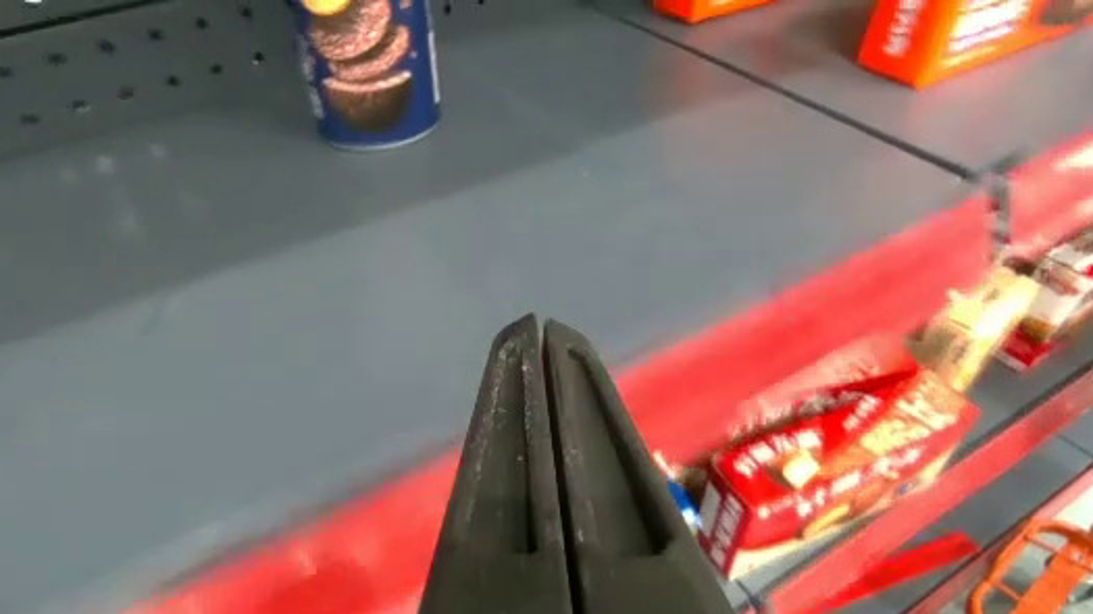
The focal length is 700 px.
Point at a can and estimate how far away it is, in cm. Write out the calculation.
Pixel: (365, 38)
Edge pixels: (305, 77), (434, 65)
Size in pixels = √((434 - 305)² + (77 - 65)²) = 130 px
Actual size ≈ 6.0 cm
Depth = focal length · actual size / size in pixels = 700 · 6.0 / 130 = 32.3 cm
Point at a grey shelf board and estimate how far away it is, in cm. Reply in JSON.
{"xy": [161, 319], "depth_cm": 26.2}
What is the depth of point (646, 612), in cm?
6.9
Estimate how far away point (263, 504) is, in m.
0.203
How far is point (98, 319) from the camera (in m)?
0.264
